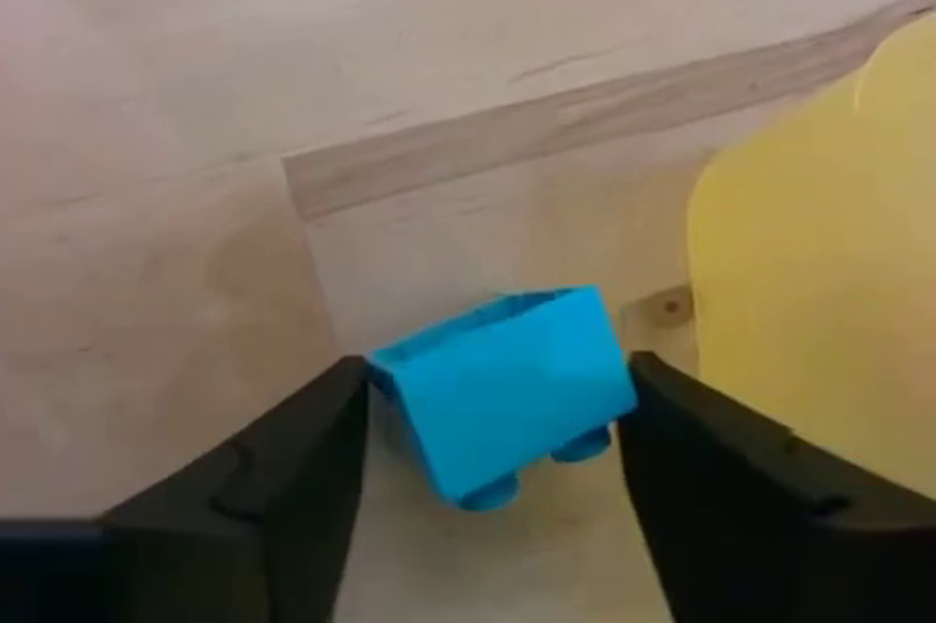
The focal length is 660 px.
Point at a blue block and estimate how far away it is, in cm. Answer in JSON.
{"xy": [503, 382], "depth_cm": 8.7}
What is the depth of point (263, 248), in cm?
11.2
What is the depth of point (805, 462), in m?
0.067
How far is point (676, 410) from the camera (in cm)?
8.2
